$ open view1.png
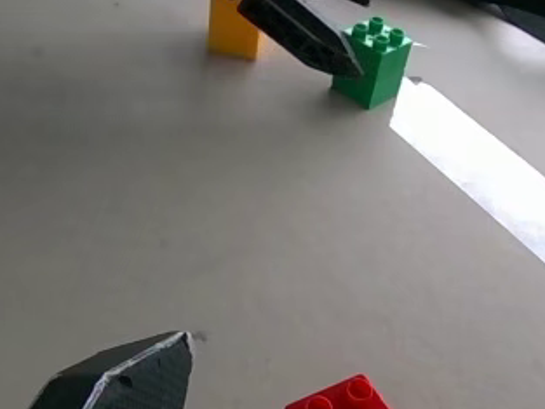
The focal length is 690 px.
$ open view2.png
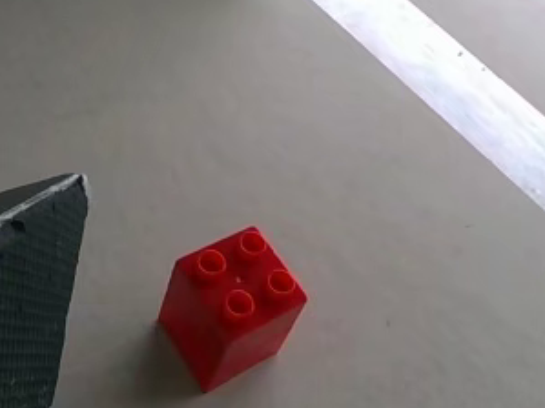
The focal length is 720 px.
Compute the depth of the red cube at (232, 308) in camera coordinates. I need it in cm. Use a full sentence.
The scene depth at the red cube at (232, 308) is 20.5 cm.
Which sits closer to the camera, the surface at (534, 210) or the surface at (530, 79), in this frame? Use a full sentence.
Weighing the surface at (534, 210) against the surface at (530, 79) for camera distance, the nearer is the surface at (534, 210).
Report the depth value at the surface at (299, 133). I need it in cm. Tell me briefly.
The surface at (299, 133) sits 30.0 cm from the camera.
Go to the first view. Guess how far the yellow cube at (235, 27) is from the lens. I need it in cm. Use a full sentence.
Looking through the camera, the yellow cube at (235, 27) is about 41.3 cm away.
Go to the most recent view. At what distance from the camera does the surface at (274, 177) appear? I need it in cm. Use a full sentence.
In camera coordinates, the surface at (274, 177) has a depth of 28.0 cm.
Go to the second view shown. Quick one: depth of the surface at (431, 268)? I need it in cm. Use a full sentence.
From where the picture was taken, the surface at (431, 268) is about 27.4 cm away.
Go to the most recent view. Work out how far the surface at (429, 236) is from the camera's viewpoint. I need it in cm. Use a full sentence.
The distance between the lens and the surface at (429, 236) is 28.4 cm.
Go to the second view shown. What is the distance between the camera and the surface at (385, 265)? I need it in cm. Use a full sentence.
Measured from the camera, the surface at (385, 265) is 26.8 cm away.
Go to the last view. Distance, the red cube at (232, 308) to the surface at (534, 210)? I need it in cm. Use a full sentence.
The straight-line distance between the red cube at (232, 308) and the surface at (534, 210) is 16.4 cm.
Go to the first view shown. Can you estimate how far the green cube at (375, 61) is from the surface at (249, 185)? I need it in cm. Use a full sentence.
A string stretched from the surface at (249, 185) to the green cube at (375, 61) would measure 10.8 cm.
